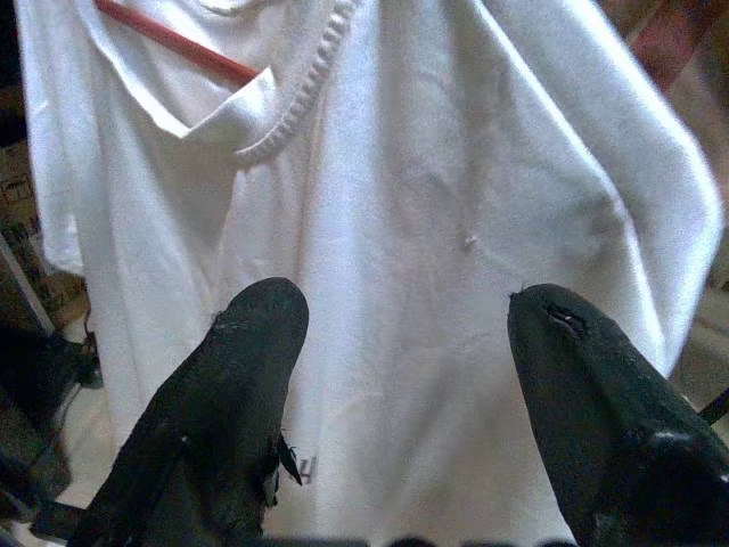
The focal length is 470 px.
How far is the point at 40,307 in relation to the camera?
89.4 cm

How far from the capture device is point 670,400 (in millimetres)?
60

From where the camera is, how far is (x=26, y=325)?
0.902 m

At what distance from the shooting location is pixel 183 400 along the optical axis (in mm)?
64

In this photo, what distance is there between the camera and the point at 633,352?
6.7 centimetres

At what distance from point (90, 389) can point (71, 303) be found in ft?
0.599

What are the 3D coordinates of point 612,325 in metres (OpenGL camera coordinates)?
(0.039, -0.008, -0.074)

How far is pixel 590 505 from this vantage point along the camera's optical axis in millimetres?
68

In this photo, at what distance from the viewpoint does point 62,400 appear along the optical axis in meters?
0.911

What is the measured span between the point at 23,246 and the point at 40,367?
23.9 centimetres

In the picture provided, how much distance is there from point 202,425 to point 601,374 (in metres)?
0.057

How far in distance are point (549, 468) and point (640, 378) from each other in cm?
2.3

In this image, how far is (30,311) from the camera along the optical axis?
88.3 centimetres

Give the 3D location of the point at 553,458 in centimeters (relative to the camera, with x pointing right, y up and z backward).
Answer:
(3.1, -3.1, -7.7)

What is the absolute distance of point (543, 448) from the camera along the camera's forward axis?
8.0cm

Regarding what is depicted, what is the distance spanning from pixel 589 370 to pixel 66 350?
1.071 metres

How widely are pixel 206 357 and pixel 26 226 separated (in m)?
1.046

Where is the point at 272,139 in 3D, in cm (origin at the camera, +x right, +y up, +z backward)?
(-4.7, 6.7, -22.8)
